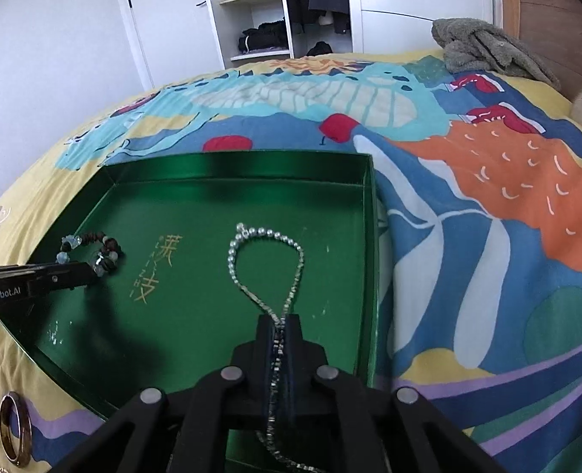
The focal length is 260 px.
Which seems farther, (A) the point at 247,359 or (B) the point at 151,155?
(B) the point at 151,155

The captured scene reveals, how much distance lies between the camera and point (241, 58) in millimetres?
1238

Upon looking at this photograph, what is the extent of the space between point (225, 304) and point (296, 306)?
4.4 cm

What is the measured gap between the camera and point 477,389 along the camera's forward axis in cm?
9.3

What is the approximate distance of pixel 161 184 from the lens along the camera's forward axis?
250 millimetres

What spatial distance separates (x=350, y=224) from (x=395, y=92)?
0.362m

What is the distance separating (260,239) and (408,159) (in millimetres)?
159

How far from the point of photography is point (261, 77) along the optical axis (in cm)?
54.3

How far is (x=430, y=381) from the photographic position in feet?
0.339

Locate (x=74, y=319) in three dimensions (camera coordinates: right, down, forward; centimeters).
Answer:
(-17.4, 6.5, 14.9)

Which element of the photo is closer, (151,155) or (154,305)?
(154,305)

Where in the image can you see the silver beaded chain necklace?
(269, 259)

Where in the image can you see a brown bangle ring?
(15, 430)

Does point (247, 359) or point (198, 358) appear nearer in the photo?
point (247, 359)

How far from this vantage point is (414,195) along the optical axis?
195 millimetres

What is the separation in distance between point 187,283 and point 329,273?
0.313 feet

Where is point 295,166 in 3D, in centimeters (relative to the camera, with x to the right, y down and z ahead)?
(0.4, -6.0, 21.7)

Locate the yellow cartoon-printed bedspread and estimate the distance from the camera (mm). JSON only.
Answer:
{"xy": [494, 221], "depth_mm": 148}

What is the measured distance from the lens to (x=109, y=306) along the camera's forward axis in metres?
0.156

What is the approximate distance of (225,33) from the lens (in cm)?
111.5
